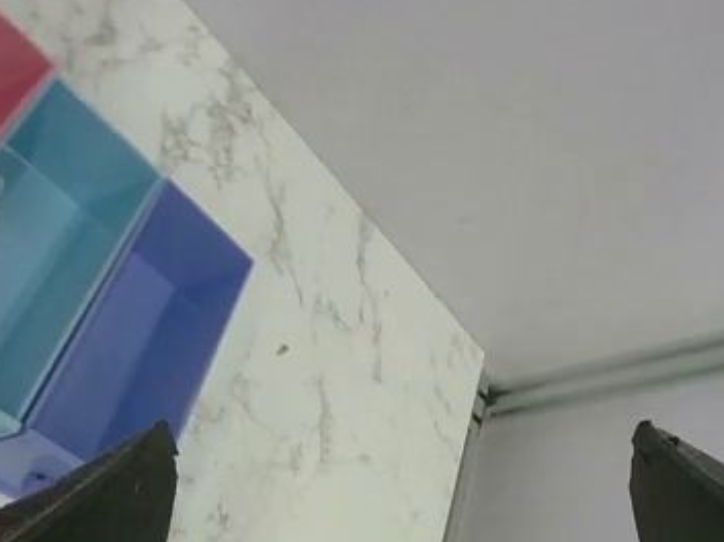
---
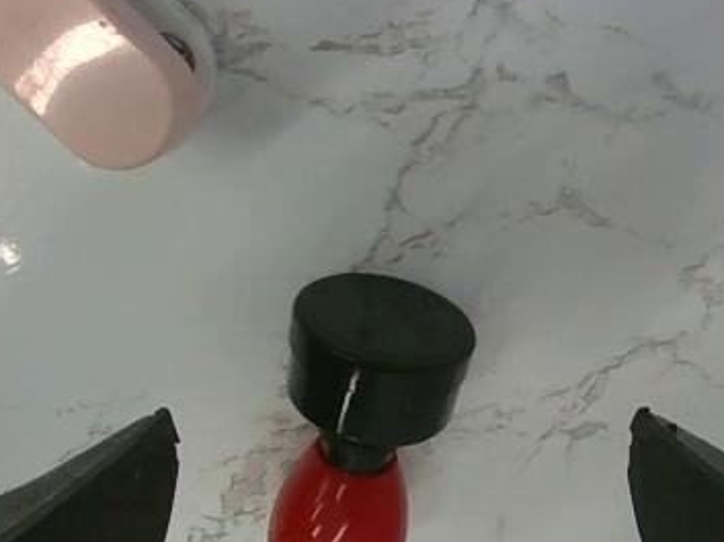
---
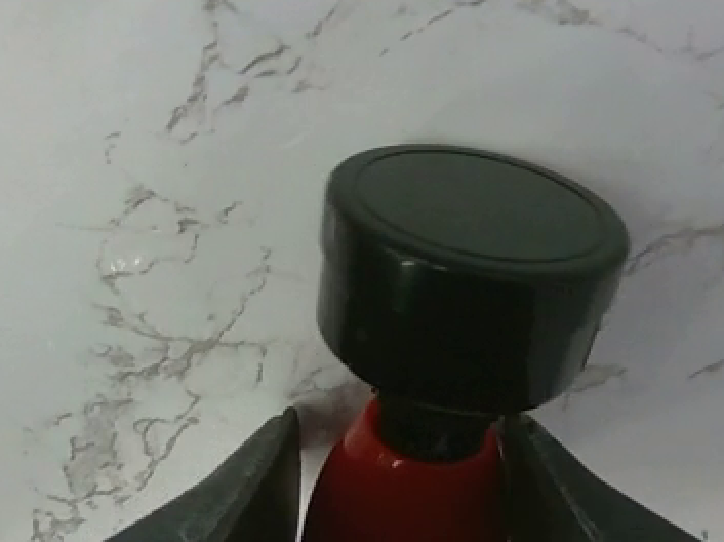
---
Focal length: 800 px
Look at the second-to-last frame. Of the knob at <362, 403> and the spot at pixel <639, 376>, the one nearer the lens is the knob at <362, 403>.
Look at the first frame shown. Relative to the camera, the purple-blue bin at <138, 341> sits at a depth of 48.7 centimetres.
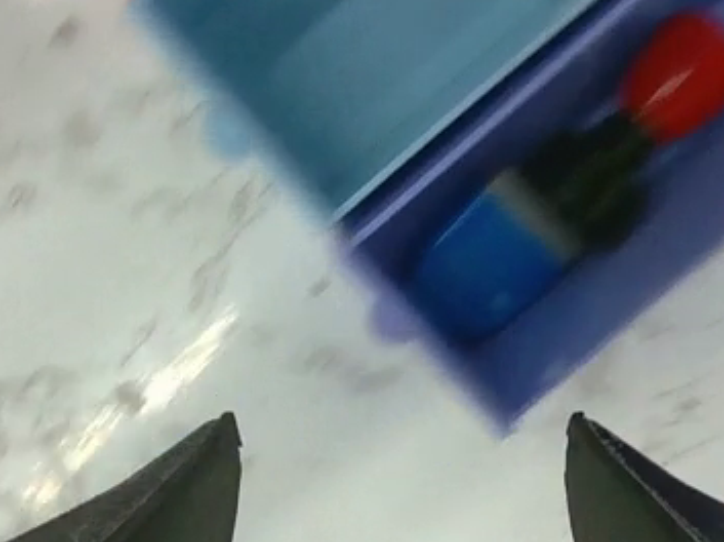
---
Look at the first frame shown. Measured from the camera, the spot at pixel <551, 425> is 76.7 centimetres away.
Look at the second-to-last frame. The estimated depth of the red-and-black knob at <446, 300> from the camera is 10.5 centimetres.
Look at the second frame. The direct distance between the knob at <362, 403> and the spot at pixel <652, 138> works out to 9.2 centimetres.
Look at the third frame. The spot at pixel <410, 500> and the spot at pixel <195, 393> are 4.7 centimetres apart.
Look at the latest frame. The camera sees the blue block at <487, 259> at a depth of 27.0 centimetres.
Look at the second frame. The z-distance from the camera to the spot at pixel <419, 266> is 19.6 centimetres.
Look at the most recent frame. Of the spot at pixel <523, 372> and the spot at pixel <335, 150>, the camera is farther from the spot at pixel <335, 150>.
